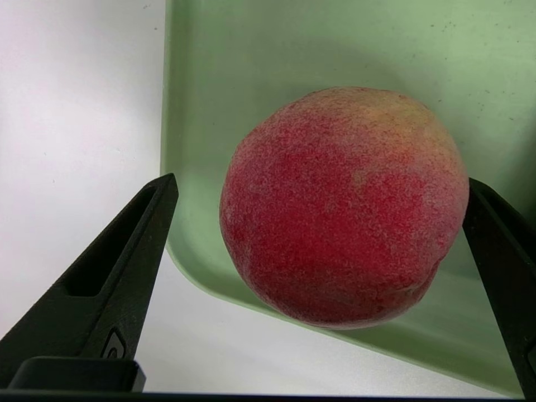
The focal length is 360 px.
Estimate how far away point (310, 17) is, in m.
0.130
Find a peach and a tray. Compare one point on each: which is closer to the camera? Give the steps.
Peach: pixel (344, 206), depth ≈ 7.9 cm
Tray: pixel (368, 44), depth ≈ 12.7 cm
Comparison: 7.9 < 12.7
Answer: peach
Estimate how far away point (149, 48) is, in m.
0.156
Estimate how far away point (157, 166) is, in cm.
17.4
